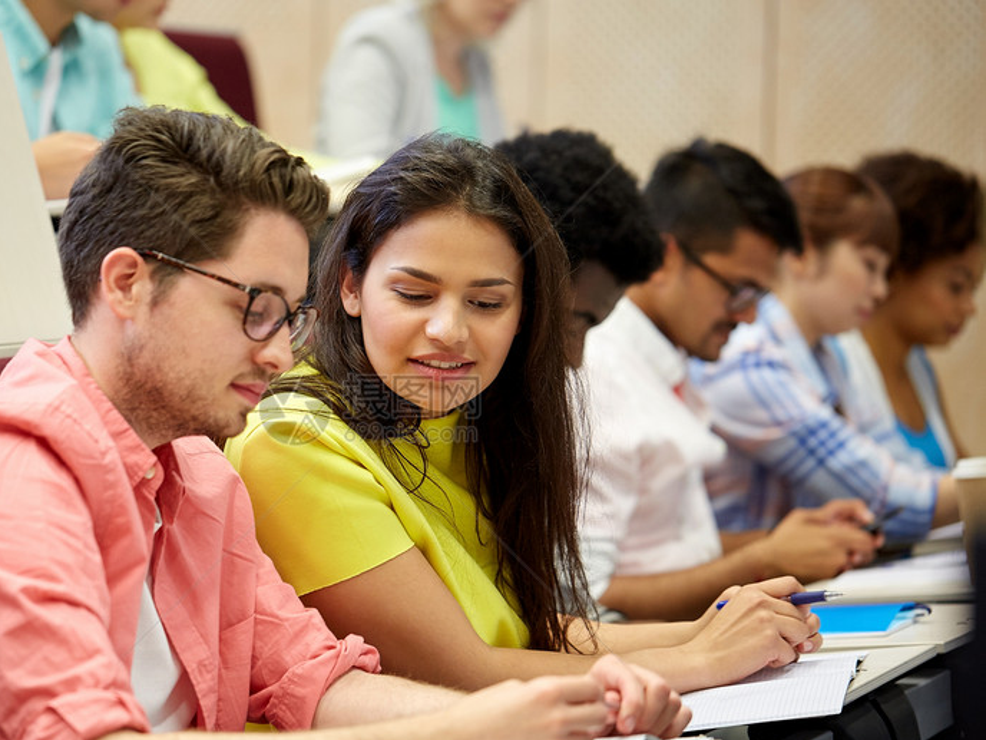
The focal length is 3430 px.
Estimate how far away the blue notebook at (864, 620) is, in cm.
321.7
